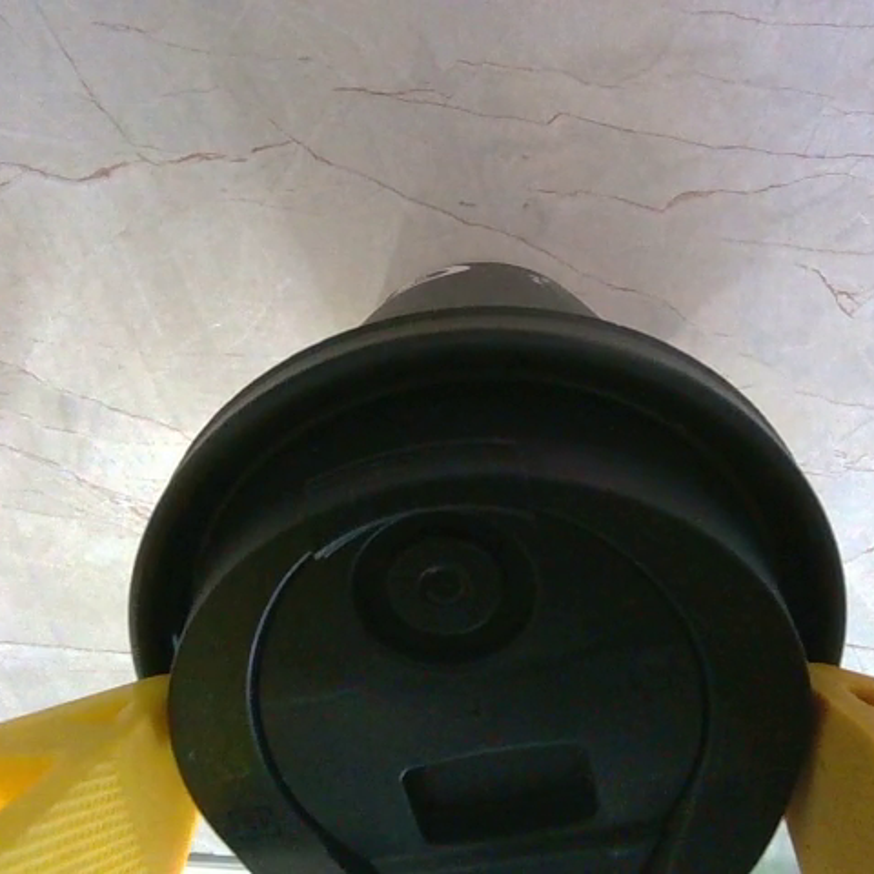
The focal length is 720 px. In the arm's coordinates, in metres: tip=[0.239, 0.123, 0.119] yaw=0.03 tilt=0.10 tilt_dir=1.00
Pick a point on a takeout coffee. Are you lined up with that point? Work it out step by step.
Takeout coffee: at (483, 601)
Spot straight below the gripper: (485, 709)
Gap right in the image: about 0.000 m
Gap up in the image: about 0.022 m
Image right, in the arm's axes = (cos(yaw), sin(yaw)) = (cos(0.03), sin(0.03)) = (1.000, 0.030)
Image up, in the arm's axes = (-sin(yaw), cos(yaw)) = (-0.030, 1.000)
Move = gap right * image right + gap up * image up = 0.000 * (1.000, 0.030) + 0.022 * (-0.030, 1.000) = (-0.001, 0.022) m
New position = tip + move = (0.239, 0.123) + (-0.001, 0.022) = (0.238, 0.145) m
Distance to move = sqrt((-0.001)^2 + 0.022^2) = 0.022 m
Lined up (within 0.02 m)? 0.022 >= 0.02, so no
